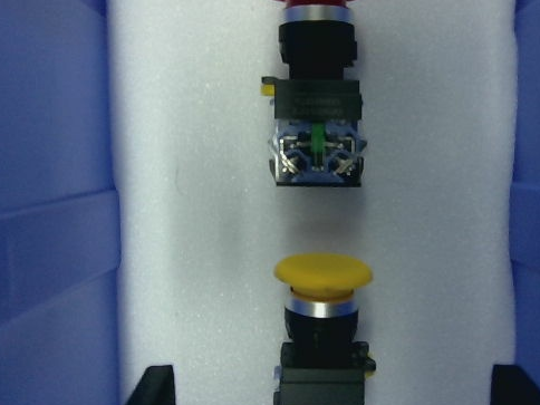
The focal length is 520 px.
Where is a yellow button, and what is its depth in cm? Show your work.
Location: (318, 276)
Opposite edges: (277, 277), (370, 277)
Span in pixels = 370 − 277 = 93 px
Physical span ≈ 3.6 cm
Depth = focal length × physical span ÷ span in pixels = 520 × 3.6 ÷ 93 = 20.1 cm
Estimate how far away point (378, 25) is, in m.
0.218
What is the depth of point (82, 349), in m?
0.190
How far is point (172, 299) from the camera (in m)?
0.225
